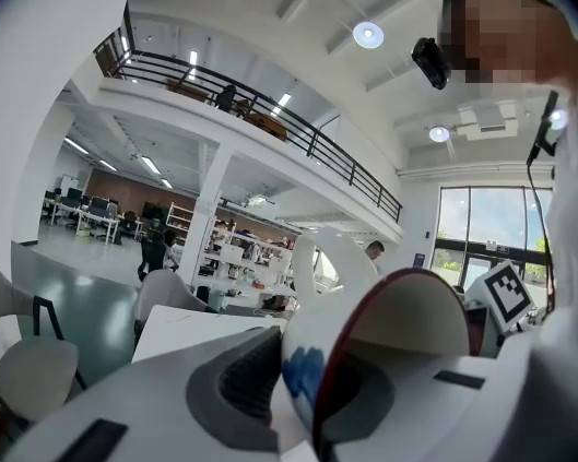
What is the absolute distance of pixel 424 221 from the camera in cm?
418.6

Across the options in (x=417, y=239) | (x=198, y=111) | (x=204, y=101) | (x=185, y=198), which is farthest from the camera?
(x=185, y=198)

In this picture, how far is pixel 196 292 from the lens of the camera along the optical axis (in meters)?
1.969

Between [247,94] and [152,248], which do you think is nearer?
[152,248]

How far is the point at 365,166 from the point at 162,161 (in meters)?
5.453

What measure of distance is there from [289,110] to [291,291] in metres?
3.605

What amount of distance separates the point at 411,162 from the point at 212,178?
6206 mm

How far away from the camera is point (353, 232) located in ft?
19.042

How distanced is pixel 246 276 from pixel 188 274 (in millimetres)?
1185

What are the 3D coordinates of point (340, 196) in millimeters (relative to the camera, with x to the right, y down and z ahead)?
(1060, -730, 3332)

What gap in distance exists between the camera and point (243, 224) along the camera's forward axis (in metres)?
6.243

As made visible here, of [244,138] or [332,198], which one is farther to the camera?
[332,198]

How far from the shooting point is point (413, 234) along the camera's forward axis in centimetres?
433.2

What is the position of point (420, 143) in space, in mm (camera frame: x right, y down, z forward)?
(4459, -3052, 4524)

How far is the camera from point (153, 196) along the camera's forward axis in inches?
186.91

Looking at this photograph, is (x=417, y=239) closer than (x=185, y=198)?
Yes

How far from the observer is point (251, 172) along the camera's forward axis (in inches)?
139.67

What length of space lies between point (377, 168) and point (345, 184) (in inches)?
77.36

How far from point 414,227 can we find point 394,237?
0.728 meters

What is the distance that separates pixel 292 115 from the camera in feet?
9.628

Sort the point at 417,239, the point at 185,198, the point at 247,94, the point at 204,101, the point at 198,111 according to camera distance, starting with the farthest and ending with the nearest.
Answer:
the point at 185,198 > the point at 417,239 > the point at 247,94 > the point at 204,101 > the point at 198,111

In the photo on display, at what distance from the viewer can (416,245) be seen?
13.627ft

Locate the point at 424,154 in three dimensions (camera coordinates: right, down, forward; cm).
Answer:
(457.7, -266.6, 452.0)
